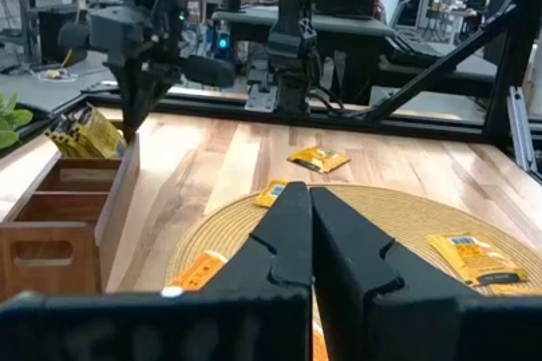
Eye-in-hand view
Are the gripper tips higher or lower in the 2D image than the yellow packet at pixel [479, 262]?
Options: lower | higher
higher
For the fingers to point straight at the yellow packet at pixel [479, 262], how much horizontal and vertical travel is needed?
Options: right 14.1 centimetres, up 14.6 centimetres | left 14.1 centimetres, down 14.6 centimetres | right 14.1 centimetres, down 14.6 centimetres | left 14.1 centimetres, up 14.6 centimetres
right 14.1 centimetres, down 14.6 centimetres
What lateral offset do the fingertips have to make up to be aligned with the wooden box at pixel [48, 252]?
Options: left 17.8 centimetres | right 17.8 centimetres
left 17.8 centimetres
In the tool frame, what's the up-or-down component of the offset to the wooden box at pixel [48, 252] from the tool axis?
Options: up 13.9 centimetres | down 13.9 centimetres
down 13.9 centimetres
